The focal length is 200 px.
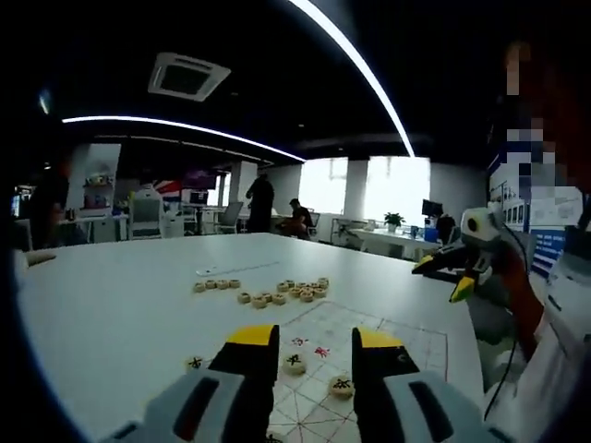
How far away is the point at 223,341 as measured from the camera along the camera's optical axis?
215 millimetres

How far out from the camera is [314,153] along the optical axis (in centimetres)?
544.7

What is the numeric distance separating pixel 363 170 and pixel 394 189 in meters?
1.032

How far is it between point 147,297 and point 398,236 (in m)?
2.294

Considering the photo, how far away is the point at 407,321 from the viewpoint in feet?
0.989

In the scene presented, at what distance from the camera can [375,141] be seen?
12.953 ft

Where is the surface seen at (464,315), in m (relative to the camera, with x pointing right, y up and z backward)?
(0.341, -0.168, -0.302)

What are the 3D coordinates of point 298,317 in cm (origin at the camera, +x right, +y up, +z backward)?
(-1.8, -13.2, -31.2)

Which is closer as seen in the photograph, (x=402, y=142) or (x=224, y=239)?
(x=224, y=239)

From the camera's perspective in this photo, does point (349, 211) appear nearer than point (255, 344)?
No

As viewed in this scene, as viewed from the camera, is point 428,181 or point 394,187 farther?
point 394,187

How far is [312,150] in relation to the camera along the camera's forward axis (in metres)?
5.258

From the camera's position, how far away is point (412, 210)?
4.179 meters

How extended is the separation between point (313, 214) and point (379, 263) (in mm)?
3855

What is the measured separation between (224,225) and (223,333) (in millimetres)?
2526

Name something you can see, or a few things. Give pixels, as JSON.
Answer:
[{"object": "broad white table", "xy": [112, 305]}]

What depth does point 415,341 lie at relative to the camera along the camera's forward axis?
0.239 m

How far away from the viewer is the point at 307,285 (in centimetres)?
42.7
